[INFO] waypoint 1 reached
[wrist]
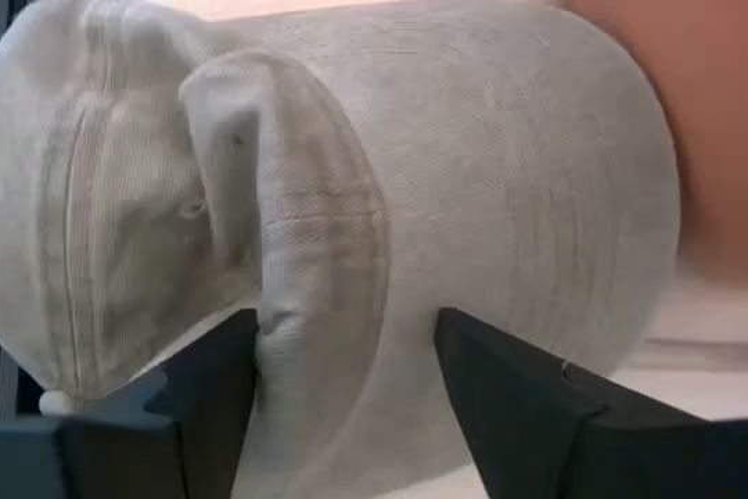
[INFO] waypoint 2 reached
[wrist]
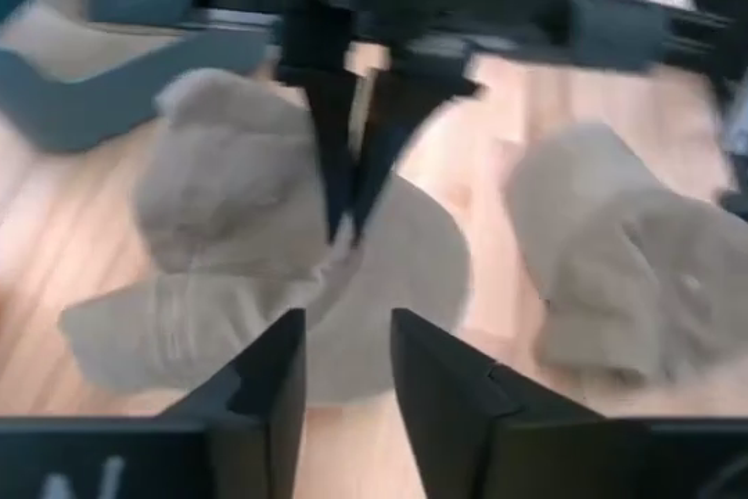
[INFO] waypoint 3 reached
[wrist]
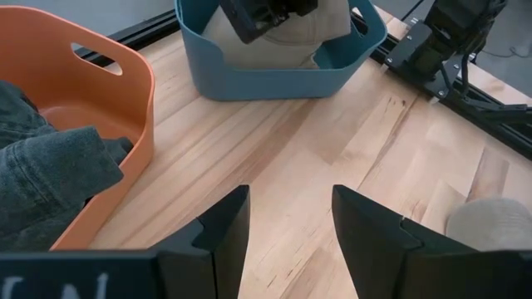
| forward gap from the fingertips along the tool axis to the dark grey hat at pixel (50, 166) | 0.077m |
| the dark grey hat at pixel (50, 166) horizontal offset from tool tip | left: 0.165m |
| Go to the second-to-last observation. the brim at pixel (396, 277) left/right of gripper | right |
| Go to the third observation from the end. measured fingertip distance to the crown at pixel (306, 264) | 0.026m |
